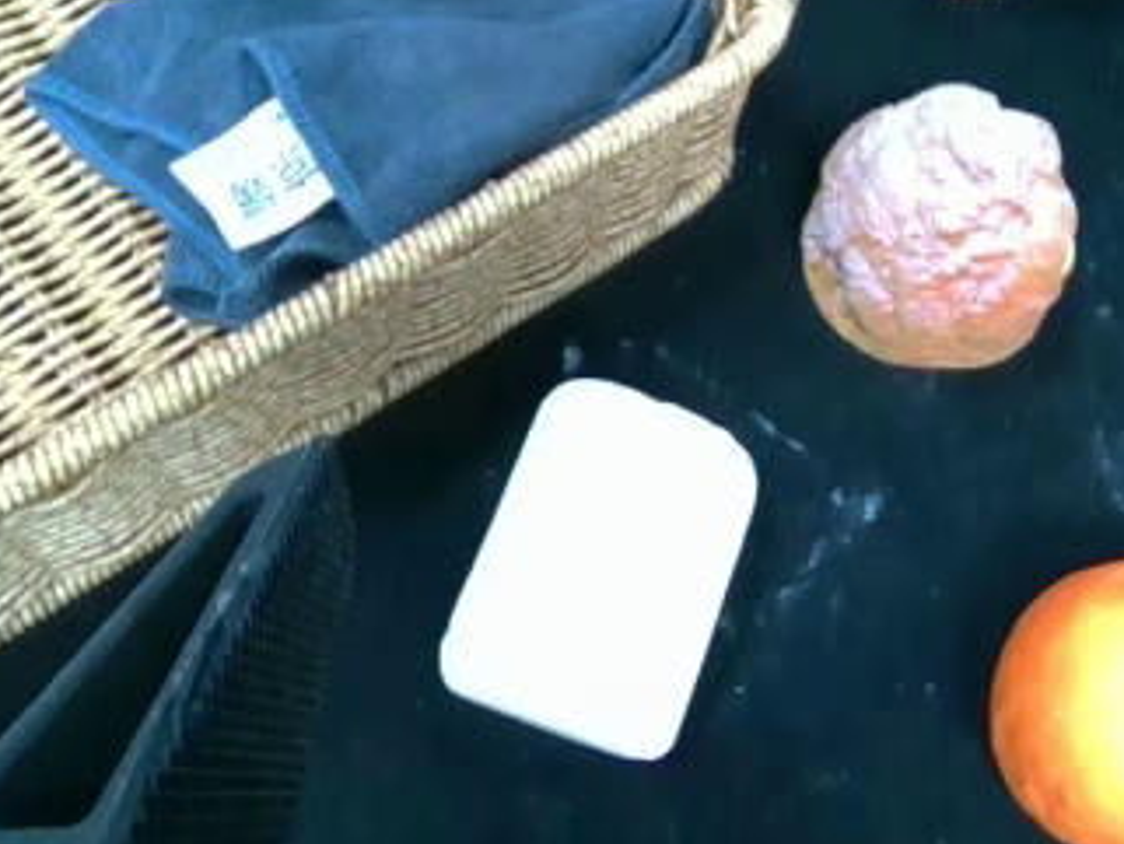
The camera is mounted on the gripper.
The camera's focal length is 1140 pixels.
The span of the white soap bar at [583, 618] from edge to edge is six centimetres.
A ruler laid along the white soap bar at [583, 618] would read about eight centimetres.
